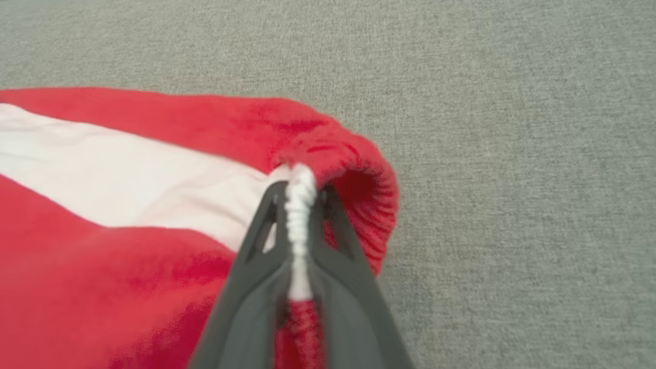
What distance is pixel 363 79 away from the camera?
0.205 m

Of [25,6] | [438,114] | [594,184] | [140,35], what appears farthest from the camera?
[25,6]

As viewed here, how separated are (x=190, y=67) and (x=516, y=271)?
6.99 inches

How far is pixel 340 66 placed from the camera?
21.3 centimetres

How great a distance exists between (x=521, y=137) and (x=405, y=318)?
0.271 feet

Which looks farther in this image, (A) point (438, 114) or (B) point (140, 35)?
(B) point (140, 35)

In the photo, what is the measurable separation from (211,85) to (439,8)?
12.0 centimetres

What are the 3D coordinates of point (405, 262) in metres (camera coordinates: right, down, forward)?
(0.026, 0.026, 0.156)

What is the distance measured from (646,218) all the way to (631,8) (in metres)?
0.111

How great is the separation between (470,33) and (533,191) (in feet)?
0.287

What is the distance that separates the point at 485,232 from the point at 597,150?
0.053 m

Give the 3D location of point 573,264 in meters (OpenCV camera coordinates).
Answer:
(0.076, 0.025, 0.149)

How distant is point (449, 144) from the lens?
0.587 feet

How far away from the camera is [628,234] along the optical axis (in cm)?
15.2

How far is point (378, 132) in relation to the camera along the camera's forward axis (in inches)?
7.39

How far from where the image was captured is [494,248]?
155mm

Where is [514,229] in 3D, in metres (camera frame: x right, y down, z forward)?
(0.062, 0.015, 0.157)

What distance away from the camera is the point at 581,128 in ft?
0.575

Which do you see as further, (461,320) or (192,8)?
(192,8)

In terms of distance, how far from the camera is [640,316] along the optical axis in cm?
13.9

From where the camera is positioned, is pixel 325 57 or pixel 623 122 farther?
pixel 325 57

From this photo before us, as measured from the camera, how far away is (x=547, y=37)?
20.5 centimetres

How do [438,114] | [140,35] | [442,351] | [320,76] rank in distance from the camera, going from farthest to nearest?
[140,35], [320,76], [438,114], [442,351]
